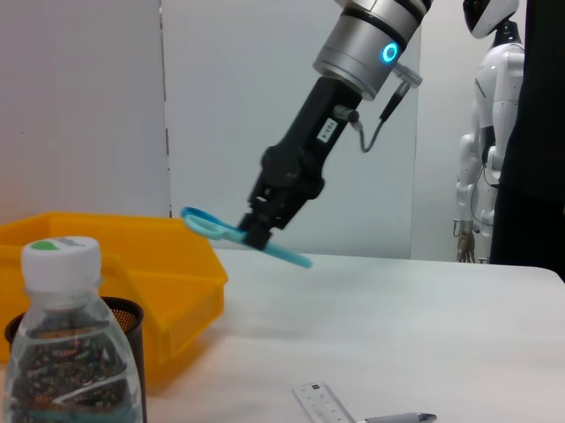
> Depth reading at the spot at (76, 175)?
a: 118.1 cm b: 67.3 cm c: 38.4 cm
b
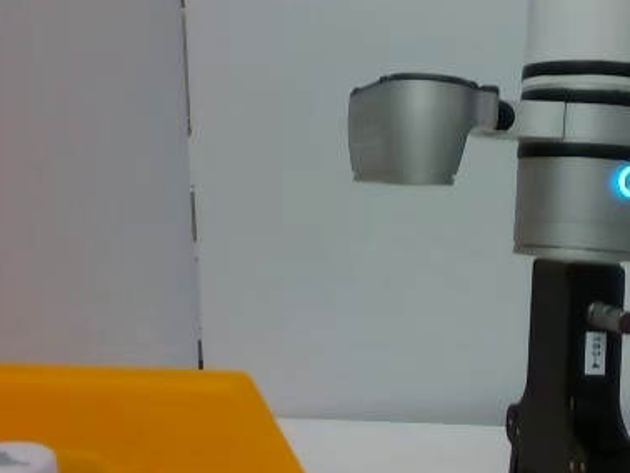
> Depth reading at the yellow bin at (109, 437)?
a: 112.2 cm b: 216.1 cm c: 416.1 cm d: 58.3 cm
d
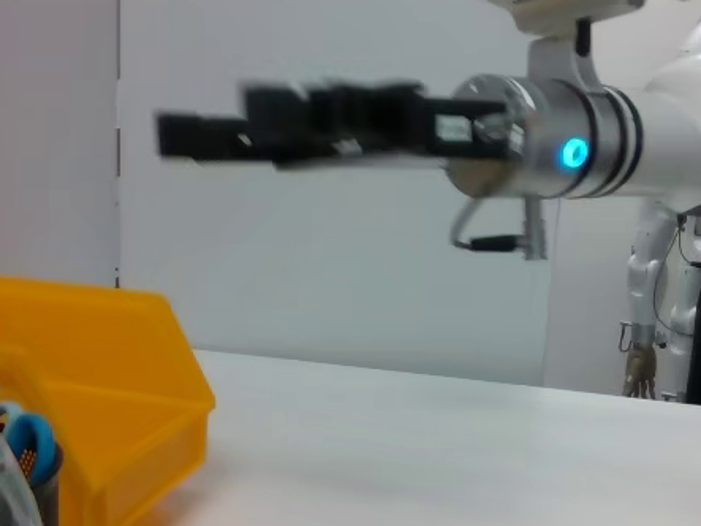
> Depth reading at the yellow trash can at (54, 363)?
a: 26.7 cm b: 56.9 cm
b
